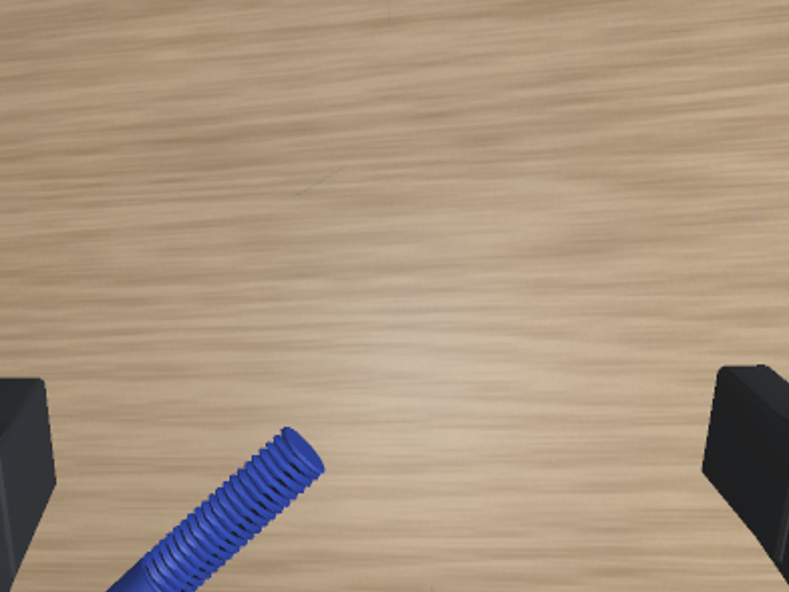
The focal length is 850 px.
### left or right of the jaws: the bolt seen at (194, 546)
left

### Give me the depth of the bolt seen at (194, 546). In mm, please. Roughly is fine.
161

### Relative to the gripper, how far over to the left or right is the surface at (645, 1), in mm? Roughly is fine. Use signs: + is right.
+57

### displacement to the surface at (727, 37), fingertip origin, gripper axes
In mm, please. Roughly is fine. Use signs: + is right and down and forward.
[+72, -55, +53]

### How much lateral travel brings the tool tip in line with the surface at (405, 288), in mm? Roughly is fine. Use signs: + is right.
+10

